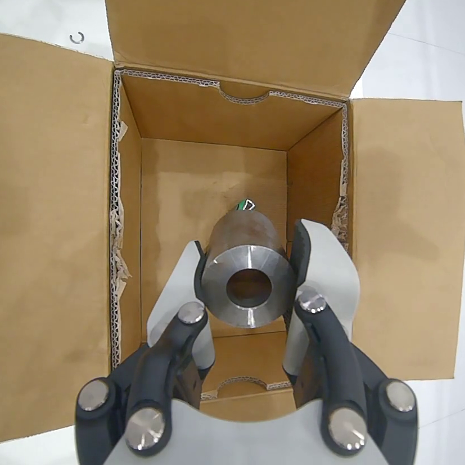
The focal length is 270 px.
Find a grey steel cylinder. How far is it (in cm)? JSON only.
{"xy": [248, 279], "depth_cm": 10.8}
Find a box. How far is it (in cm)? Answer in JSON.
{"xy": [66, 176], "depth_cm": 20.7}
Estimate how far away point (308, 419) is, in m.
0.06
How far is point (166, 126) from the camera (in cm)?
34.5
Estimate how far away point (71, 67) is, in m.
0.21
